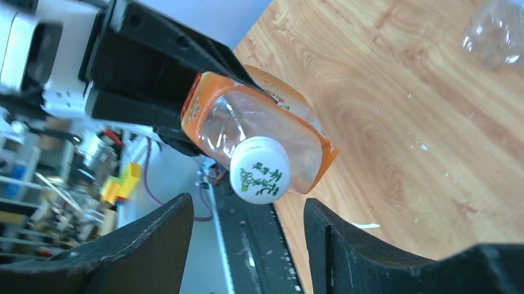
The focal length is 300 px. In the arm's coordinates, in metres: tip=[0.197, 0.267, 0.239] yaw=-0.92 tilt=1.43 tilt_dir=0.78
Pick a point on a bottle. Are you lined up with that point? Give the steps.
Bottle: pixel (277, 154)
Spot straight below the gripper: (413, 262)
Offset right in the picture ≈ 0.024 m, ignoring height (the point only appears left of the landing spot because of the viewpoint)
Offset up in the picture ≈ 0.015 m
Picture right, in the arm's axes = (cos(yaw), sin(yaw)) = (cos(-0.92), sin(-0.92)) = (0.606, -0.796)
Picture up, in the arm's axes = (-sin(yaw), cos(yaw)) = (0.796, 0.606)
Move = offset right × picture right + offset up × picture up = 0.024 × (0.606, -0.796) + 0.015 × (0.796, 0.606) = (0.026, -0.010) m
Target = tip + move = (0.197, 0.267) + (0.026, -0.010) = (0.223, 0.257) m
Length of the move = √(0.026² + (-0.010)²) = 0.028 m
Lined up (within 0.02 m)? 0.028 ≥ 0.02, so no
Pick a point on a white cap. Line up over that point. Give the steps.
White cap: pixel (259, 164)
Spot straight below the gripper: (413, 262)
Offset right in the picture ≈ 0.016 m, ignoring height (the point only appears left of the landing spot because of the viewpoint)
Offset up in the picture ≈ 0.011 m
Picture right, in the arm's axes = (cos(yaw), sin(yaw)) = (cos(-0.92), sin(-0.92)) = (0.606, -0.796)
Picture up, in the arm's axes = (-sin(yaw), cos(yaw)) = (0.796, 0.606)
Move = offset right × picture right + offset up × picture up = 0.016 × (0.606, -0.796) + 0.011 × (0.796, 0.606) = (0.018, -0.006) m
Target = tip + move = (0.197, 0.267) + (0.018, -0.006) = (0.215, 0.261) m
Length of the move = √(0.018² + (-0.006)²) = 0.019 m
Lined up already (within 0.02 m)? 0.019 < 0.02, so yes
